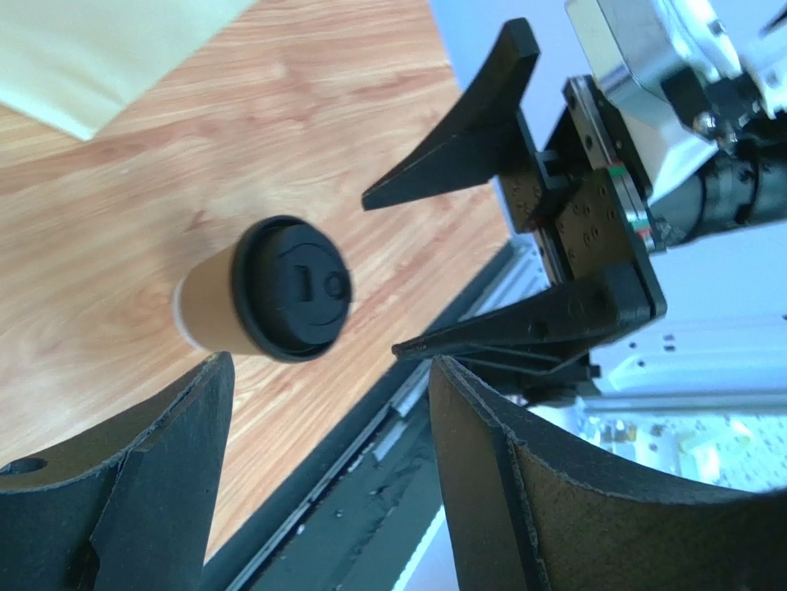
The remaining forward travel before the fingers are even with the black lid is 12 cm.
Taken left-right from the claw, the cup is located 4 cm to the left.
Looking down the gripper's axis, the fingertips are behind the cup by 11 cm.
